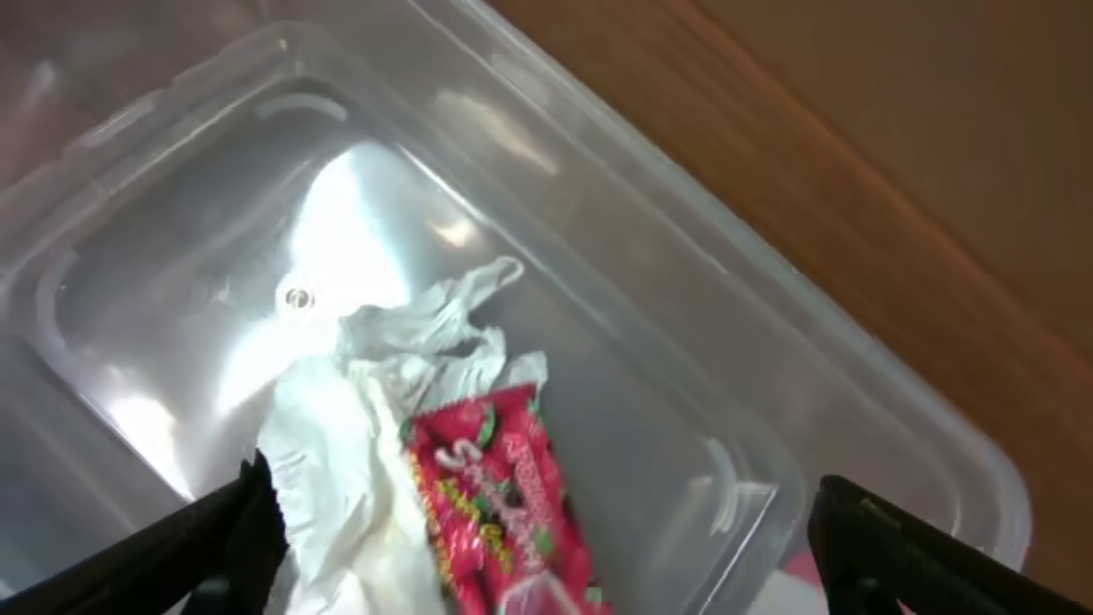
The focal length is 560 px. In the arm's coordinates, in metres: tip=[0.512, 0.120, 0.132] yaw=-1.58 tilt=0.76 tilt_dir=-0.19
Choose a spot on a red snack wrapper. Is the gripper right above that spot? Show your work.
Red snack wrapper: at (504, 497)
Going straight down, the gripper lands at: (493, 490)
Gap right in the image ~ 0.004 m
Gap up in the image ~ -0.002 m
Image right, in the arm's axes = (cos(yaw), sin(yaw)) = (cos(-1.58), sin(-1.58)) = (-0.009, -1.000)
Image up, in the arm's axes = (-sin(yaw), cos(yaw)) = (1.000, -0.009)
Move = gap right * image right + gap up * image up = 0.004 * (-0.009, -1.000) + (-0.002) * (1.000, -0.009) = (-0.002, -0.004) m
New position = tip + move = (0.512, 0.120) + (-0.002, -0.004) = (0.510, 0.116) m
Length of the move = sqrt((-0.002)**2 + (-0.004)**2) = 0.004 m
Lined up (within 0.02 m)? 0.004 < 0.02, so yes
